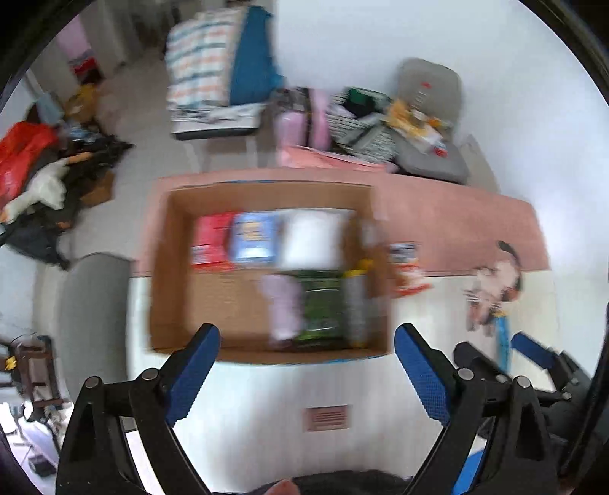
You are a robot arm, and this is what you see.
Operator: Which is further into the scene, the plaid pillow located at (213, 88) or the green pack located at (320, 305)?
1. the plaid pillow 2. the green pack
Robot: 1.
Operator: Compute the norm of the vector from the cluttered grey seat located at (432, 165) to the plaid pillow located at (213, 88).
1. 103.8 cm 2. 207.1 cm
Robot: 1.
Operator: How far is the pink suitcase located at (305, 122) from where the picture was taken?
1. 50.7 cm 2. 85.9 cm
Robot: 2.
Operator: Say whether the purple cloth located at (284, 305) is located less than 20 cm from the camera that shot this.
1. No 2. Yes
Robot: 1.
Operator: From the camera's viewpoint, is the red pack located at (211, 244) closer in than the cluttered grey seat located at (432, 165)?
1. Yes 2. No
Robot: 1.
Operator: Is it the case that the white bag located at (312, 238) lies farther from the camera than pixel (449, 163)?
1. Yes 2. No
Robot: 2.
